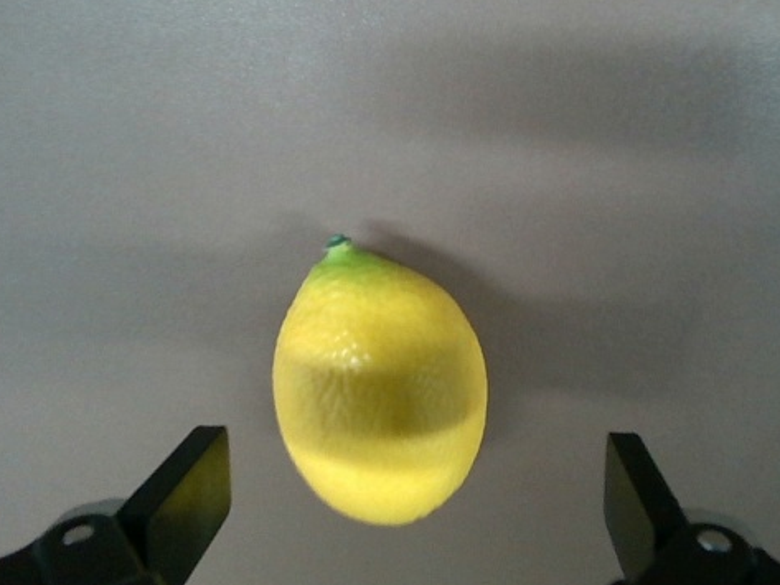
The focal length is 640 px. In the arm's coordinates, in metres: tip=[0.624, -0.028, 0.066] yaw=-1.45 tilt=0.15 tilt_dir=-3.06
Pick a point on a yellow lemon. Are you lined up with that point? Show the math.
Yellow lemon: pixel (378, 355)
Where the gripper would land: (420, 440)
Offset right in the picture ~ -0.011 m
Offset up in the picture ~ 0.025 m
Picture right, in the arm's axes = (cos(yaw), sin(yaw)) = (cos(-1.45), sin(-1.45)) = (0.121, -0.993)
Picture up, in the arm's axes = (-sin(yaw), cos(yaw)) = (0.993, 0.121)
Move = offset right * picture right + offset up * picture up = -0.011 * (0.121, -0.993) + 0.025 * (0.993, 0.121) = (0.023, 0.014) m
Goal = tip + move = (0.624, -0.028) + (0.023, 0.014) = (0.647, -0.014) m
Distance to move = sqrt(0.023**2 + 0.014**2) = 0.027 m
Lined up (within 0.02 m)? 0.027 >= 0.02, so no
